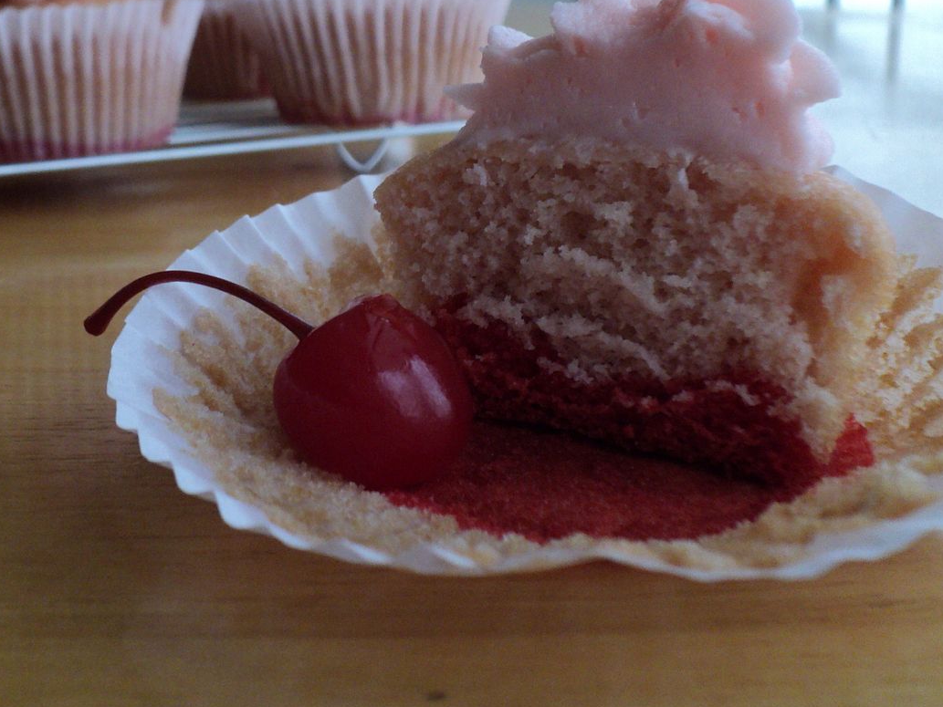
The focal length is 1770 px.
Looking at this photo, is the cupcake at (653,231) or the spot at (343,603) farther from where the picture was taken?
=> the cupcake at (653,231)
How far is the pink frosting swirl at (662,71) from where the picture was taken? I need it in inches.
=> roughly 7.5 in
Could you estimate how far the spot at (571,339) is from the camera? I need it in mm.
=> roughly 205 mm
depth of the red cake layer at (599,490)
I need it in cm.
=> roughly 18.7 cm
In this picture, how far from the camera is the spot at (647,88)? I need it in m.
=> roughly 0.192 m
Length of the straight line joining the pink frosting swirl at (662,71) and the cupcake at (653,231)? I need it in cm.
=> roughly 1.8 cm
